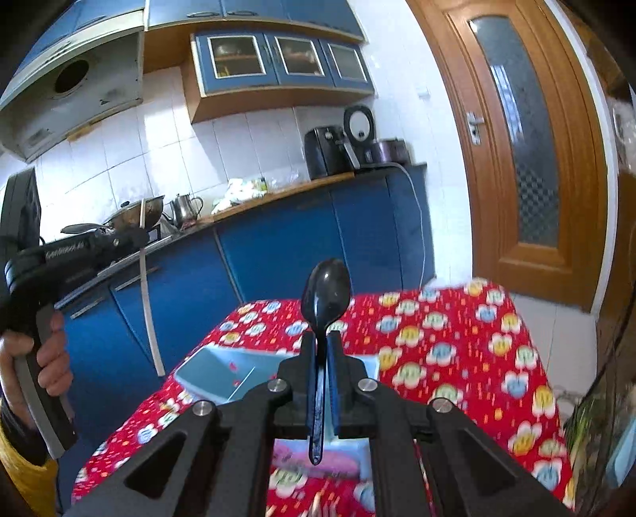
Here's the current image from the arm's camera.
the red smiley tablecloth at (457, 342) vs the light blue organizer box at (223, 374) farther - the red smiley tablecloth
closer to viewer the black plastic spoon at (326, 290) vs the surface at (356, 100) - the black plastic spoon at (326, 290)
the surface at (434, 159) depth - 47 inches
distance camera to the surface at (430, 144) - 46 inches
the surface at (222, 224) depth estimate - 27 inches
the surface at (401, 307) z distance from camera - 15 inches
the surface at (320, 151) camera distance - 44 inches
